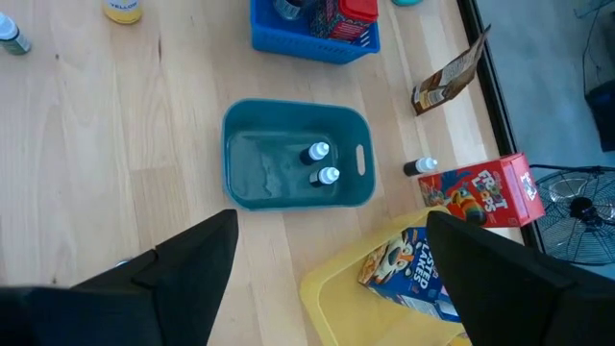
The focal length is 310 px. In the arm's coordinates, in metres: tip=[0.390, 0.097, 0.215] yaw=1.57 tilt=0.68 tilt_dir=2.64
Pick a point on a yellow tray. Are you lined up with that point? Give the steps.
Yellow tray: pixel (357, 320)
Spot straight below the gripper: (235, 235)
Offset right in the picture ~ 0.143 m
Offset up in the picture ~ -0.093 m
Picture right, in the arm's axes = (cos(yaw), sin(yaw)) = (cos(1.57), sin(1.57)) = (0.001, 1.000)
Picture up, in the arm's axes = (-sin(yaw), cos(yaw)) = (-1.000, 0.001)
Move = offset right * picture right + offset up * picture up = 0.143 * (0.001, 1.000) + (-0.093) * (-1.000, 0.001) = (0.093, 0.143) m
Goal = tip + move = (0.390, 0.097) + (0.093, 0.143) = (0.483, 0.240) m
Length of the move = sqrt(0.093**2 + 0.143**2) = 0.171 m
Lined up (within 0.02 m)? 0.171 >= 0.02, so no
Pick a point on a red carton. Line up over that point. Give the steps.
Red carton: pixel (487, 192)
Spot straight below the gripper: (235, 235)
Offset right in the picture ~ 0.254 m
Offset up in the picture ~ 0.047 m
Picture right, in the arm's axes = (cos(yaw), sin(yaw)) = (cos(1.57), sin(1.57)) = (0.001, 1.000)
Picture up, in the arm's axes = (-sin(yaw), cos(yaw)) = (-1.000, 0.001)
Move = offset right * picture right + offset up * picture up = 0.254 * (0.001, 1.000) + 0.047 * (-1.000, 0.001) = (-0.047, 0.254) m
Goal = tip + move = (0.390, 0.097) + (-0.047, 0.254) = (0.343, 0.351) m
Length of the move = sqrt((-0.047)**2 + 0.254**2) = 0.258 m
Lined up before the move (within 0.02 m)? 0.258 >= 0.02, so no
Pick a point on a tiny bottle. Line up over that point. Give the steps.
Tiny bottle: pixel (317, 152)
Spot straight below the gripper: (235, 235)
Offset right in the picture ~ 0.074 m
Offset up in the picture ~ 0.086 m
Picture right, in the arm's axes = (cos(yaw), sin(yaw)) = (cos(1.57), sin(1.57)) = (0.001, 1.000)
Picture up, in the arm's axes = (-sin(yaw), cos(yaw)) = (-1.000, 0.001)
Move = offset right * picture right + offset up * picture up = 0.074 * (0.001, 1.000) + 0.086 * (-1.000, 0.001) = (-0.086, 0.074) m
Goal = tip + move = (0.390, 0.097) + (-0.086, 0.074) = (0.304, 0.171) m
Length of the move = sqrt((-0.086)**2 + 0.074**2) = 0.113 m
Lined up before the move (within 0.02 m)? 0.113 >= 0.02, so no
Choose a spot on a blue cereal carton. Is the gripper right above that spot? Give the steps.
Blue cereal carton: pixel (398, 275)
Spot straight below the gripper: (235, 235)
Offset right in the picture ~ 0.152 m
Offset up in the picture ~ -0.038 m
Picture right, in the arm's axes = (cos(yaw), sin(yaw)) = (cos(1.57), sin(1.57)) = (0.001, 1.000)
Picture up, in the arm's axes = (-sin(yaw), cos(yaw)) = (-1.000, 0.001)
Move = offset right * picture right + offset up * picture up = 0.152 * (0.001, 1.000) + (-0.038) * (-1.000, 0.001) = (0.038, 0.152) m
Goal = tip + move = (0.390, 0.097) + (0.038, 0.152) = (0.428, 0.249) m
Length of the move = sqrt(0.038**2 + 0.152**2) = 0.157 m
Lined up (within 0.02 m)? 0.157 >= 0.02, so no
